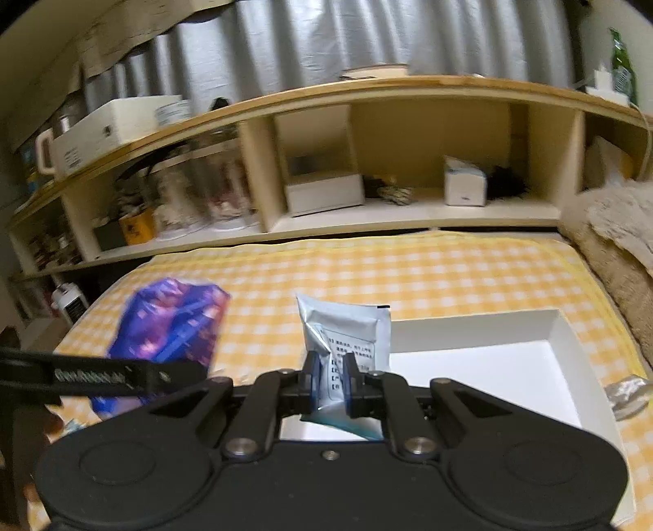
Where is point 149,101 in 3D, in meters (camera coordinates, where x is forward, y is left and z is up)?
(0.575, 0.475, 0.472)

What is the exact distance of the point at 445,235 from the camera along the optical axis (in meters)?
0.552

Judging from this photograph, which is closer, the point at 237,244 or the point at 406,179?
the point at 237,244

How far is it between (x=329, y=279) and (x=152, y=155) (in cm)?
57.8

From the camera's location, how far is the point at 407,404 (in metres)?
0.075

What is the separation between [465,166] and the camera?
1.970 ft

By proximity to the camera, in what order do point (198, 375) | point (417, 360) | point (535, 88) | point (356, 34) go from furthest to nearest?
point (356, 34) > point (535, 88) > point (417, 360) > point (198, 375)

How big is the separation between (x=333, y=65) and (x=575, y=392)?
889mm

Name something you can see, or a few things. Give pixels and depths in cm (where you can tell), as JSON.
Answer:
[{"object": "silvery white sachet", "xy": [347, 331], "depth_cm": 13.5}, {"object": "white open box", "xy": [490, 368], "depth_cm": 31.2}, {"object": "tissue pack", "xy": [172, 327]}, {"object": "curved wooden shelf", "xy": [367, 94], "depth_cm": 45.7}]

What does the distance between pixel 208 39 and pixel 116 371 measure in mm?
1005

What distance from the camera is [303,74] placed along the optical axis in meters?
0.692

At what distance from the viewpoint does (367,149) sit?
2.414 feet

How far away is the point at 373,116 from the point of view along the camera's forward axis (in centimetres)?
68.5

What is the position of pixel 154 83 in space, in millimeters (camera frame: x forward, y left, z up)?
(725, 602, 673)

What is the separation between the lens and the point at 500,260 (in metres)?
0.470

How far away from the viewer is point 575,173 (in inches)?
18.07

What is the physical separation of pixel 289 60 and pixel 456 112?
1.581 feet

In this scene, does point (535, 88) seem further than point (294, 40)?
No
